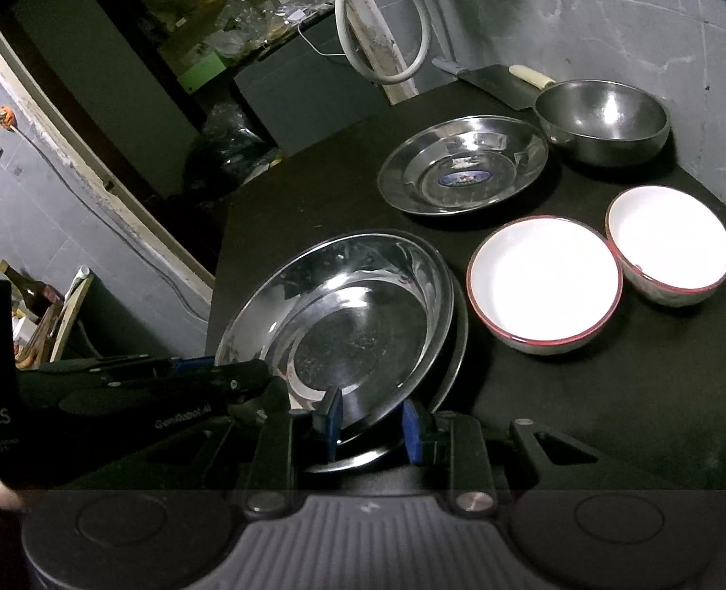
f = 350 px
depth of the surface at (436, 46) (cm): 56.4
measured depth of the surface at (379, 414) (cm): 14.4
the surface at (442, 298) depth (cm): 17.9
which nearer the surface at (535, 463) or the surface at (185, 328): surface at (535, 463)
